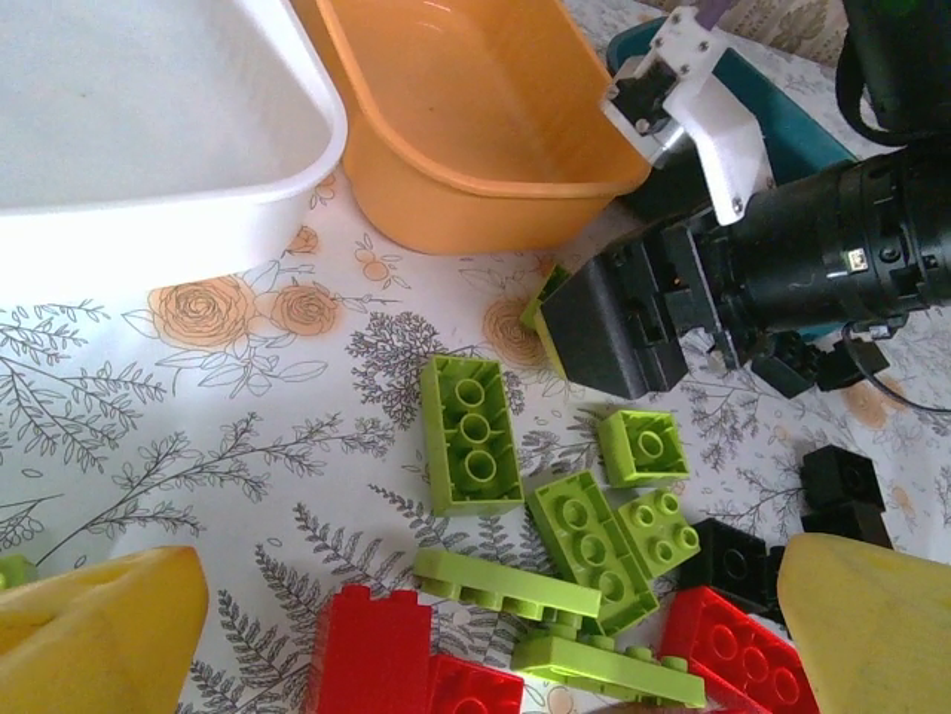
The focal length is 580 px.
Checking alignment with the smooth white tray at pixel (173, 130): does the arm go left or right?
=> Left
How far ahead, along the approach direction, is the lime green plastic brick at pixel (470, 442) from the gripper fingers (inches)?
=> 4.9 in
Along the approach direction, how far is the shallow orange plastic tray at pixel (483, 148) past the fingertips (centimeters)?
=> 30.8 cm
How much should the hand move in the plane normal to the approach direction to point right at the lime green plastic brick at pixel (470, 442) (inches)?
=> Left 0.3 in, then down 2.3 in
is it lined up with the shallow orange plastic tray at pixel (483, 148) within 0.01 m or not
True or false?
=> False
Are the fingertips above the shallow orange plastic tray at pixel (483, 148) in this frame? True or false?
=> False
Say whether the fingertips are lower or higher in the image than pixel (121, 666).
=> Higher
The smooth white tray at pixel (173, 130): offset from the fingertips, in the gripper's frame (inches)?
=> Left 5.8 in, then up 2.0 in, then forward 8.7 in
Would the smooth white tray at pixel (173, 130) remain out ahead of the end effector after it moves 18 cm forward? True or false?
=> True
